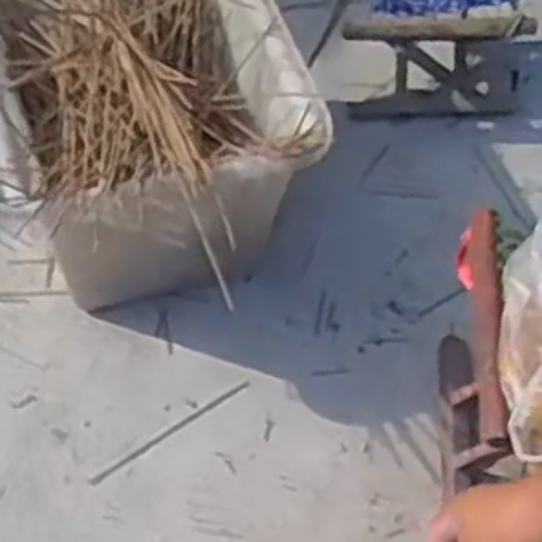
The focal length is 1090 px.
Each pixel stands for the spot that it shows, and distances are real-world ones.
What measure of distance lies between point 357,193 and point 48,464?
622 millimetres

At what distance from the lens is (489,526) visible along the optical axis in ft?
1.973

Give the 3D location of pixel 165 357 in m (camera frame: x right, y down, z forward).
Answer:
(-0.149, 0.123, 1.530)

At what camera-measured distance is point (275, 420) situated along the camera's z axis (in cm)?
148.3

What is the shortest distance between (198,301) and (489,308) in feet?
1.491

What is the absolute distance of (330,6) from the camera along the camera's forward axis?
6.301 feet

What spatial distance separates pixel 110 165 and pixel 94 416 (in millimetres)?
355

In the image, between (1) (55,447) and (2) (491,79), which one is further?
(2) (491,79)

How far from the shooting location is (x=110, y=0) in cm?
157.0

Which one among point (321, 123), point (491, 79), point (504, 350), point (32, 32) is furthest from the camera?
point (491, 79)

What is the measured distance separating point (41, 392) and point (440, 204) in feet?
2.184

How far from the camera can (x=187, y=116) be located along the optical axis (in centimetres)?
145.6

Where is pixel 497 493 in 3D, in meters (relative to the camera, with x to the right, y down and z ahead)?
(0.124, 0.123, 0.606)

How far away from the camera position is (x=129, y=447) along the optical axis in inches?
57.26

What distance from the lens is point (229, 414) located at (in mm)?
1486

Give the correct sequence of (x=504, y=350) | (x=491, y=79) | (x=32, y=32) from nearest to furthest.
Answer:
(x=504, y=350) < (x=32, y=32) < (x=491, y=79)

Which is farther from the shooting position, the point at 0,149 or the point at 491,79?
the point at 491,79

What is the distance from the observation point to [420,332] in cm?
156.3

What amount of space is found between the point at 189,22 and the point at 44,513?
735 mm

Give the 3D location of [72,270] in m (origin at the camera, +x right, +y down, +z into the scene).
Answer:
(-0.276, -0.001, 1.503)

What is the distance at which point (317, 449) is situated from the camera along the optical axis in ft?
4.791

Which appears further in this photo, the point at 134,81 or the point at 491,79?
the point at 491,79

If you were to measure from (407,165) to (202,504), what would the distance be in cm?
64.2
